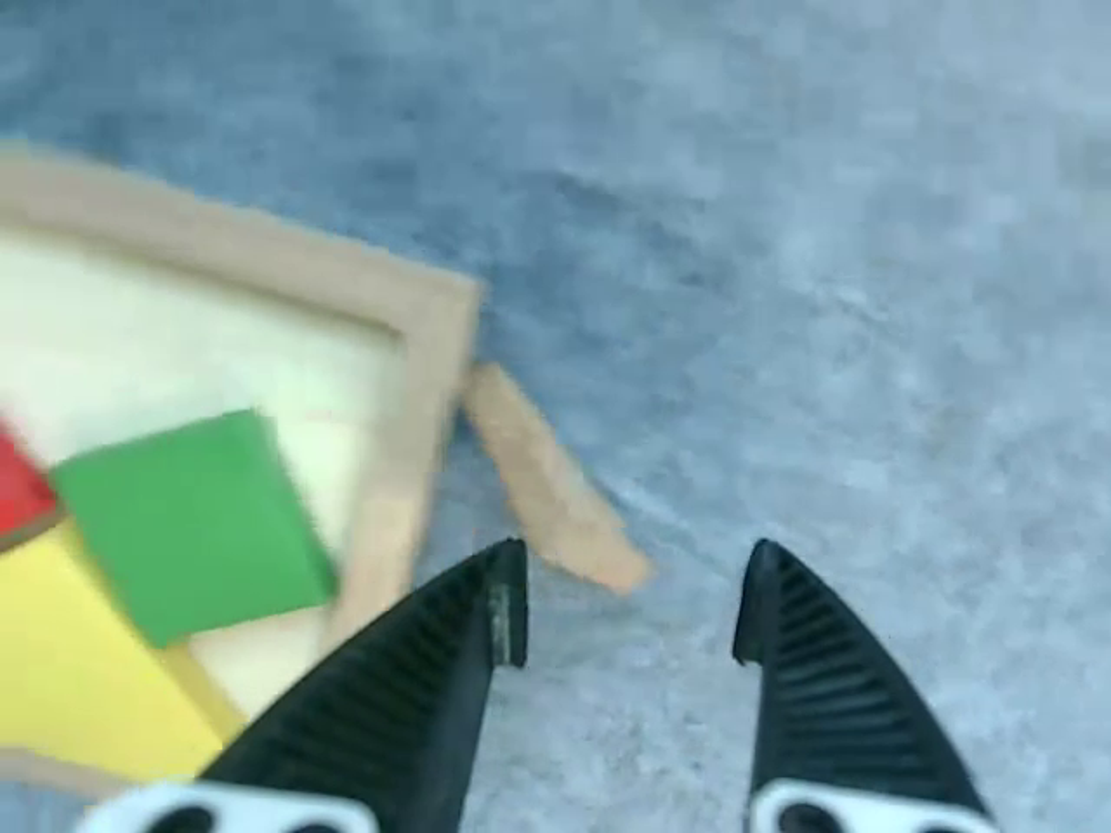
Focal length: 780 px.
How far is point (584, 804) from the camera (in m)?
0.161
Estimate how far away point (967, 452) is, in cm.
13.5
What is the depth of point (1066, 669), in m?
0.148
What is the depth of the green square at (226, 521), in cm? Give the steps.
Actual size ≈ 3.6 cm
Opposite edges: (93, 558), (299, 501)
Apparent size = sqrt((299 - 93)^2 + (558 - 501)^2) = 214 px
Distance from the camera = focal length * actual size / apparent size = 780 * 3.6 / 214 = 13.1 cm
